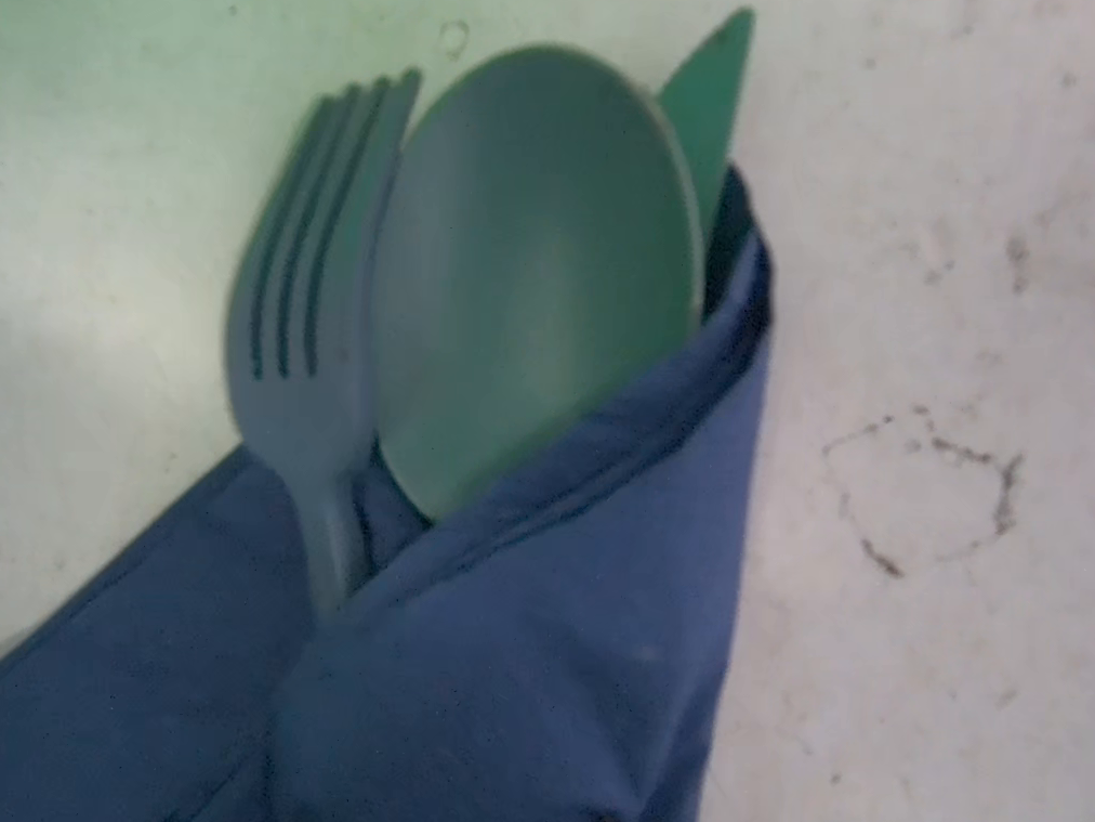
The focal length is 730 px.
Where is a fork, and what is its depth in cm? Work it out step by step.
Position in the image: (306, 300)
Edge pixels: (225, 327), (370, 345)
Span in the image = √((370 − 225)² + (345 − 327)²) = 146 px
Actual span ≈ 1.8 cm
Depth = focal length × actual span / span in the image = 730 × 1.8 / 146 = 9.0 cm
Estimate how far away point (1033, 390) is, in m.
0.096
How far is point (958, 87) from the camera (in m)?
0.095
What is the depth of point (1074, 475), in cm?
9.6
